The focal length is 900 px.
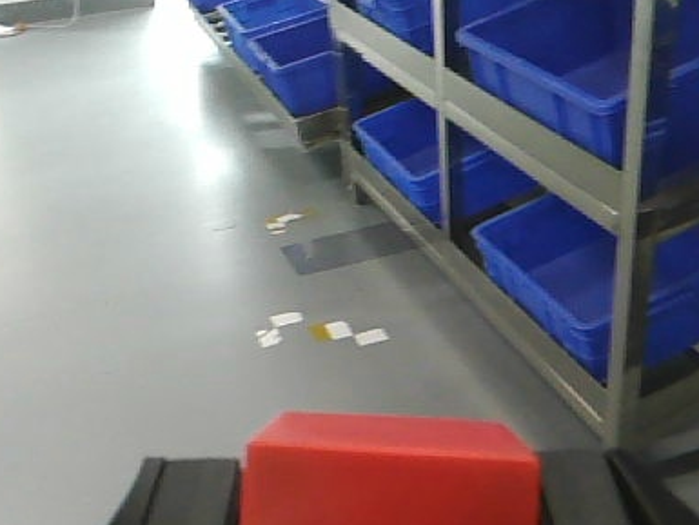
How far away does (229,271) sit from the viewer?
2.22 meters

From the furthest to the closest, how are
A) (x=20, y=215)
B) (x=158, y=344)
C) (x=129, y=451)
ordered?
(x=20, y=215), (x=158, y=344), (x=129, y=451)

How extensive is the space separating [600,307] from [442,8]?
0.64 m

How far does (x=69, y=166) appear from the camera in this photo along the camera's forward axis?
2908 millimetres

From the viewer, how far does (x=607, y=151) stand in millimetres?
1286

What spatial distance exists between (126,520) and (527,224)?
1721 mm

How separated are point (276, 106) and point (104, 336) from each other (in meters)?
0.96

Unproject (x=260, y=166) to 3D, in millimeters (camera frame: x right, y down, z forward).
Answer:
(-274, -298, 2788)

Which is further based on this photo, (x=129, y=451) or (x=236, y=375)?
(x=236, y=375)

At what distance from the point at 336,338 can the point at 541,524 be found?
6.045 ft

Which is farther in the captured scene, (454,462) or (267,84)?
(267,84)

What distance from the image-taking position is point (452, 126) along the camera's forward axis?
179.5 centimetres

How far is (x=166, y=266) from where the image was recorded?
227.7 centimetres

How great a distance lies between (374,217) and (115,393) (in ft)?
2.92

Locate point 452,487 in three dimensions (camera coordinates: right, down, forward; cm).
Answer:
(1.1, 2.4, 9.7)

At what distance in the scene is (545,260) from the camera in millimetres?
1819

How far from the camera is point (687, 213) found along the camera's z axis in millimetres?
1305

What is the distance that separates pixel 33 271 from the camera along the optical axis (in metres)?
2.30

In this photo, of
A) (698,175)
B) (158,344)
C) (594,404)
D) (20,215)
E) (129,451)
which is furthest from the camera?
(20,215)

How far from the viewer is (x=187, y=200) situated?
8.561 ft

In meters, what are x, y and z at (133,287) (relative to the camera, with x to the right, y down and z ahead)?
(-0.521, 0.062, 2.191)

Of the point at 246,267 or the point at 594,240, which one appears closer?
the point at 594,240

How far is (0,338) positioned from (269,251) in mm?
660
